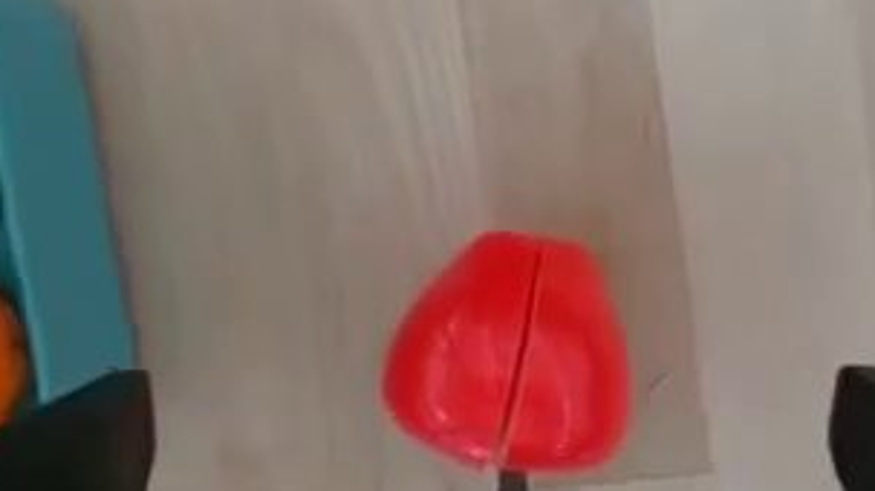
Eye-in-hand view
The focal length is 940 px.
The fruit at pixel (509,359) — how wide is it in reality? 0.055 m.
distance camera the fruit at pixel (509,359) 0.206 m.
